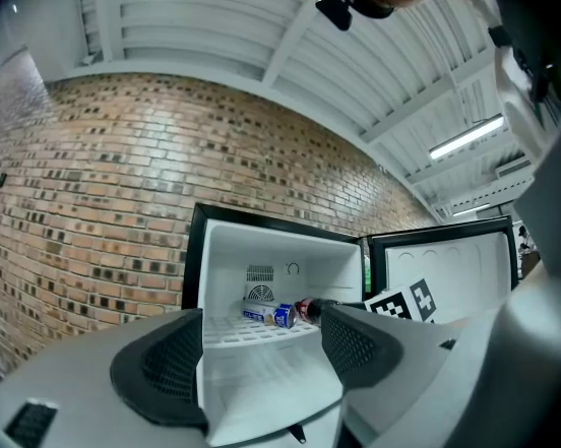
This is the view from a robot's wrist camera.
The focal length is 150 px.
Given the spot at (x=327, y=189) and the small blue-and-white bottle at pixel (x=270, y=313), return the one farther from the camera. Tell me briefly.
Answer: Probably the spot at (x=327, y=189).
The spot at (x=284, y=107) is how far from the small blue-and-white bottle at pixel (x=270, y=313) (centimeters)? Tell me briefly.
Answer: The distance is about 156.5cm.
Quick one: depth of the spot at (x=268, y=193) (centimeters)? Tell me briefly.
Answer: 88.0cm from the camera.
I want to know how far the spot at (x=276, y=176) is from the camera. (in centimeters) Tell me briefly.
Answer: Close to 94.8cm.
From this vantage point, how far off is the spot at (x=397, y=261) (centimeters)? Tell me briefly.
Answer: Around 32.5cm.
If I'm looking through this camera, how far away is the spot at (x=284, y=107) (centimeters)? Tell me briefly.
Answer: 122.3cm or so.
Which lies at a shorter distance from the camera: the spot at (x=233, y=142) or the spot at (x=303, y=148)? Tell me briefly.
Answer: the spot at (x=233, y=142)
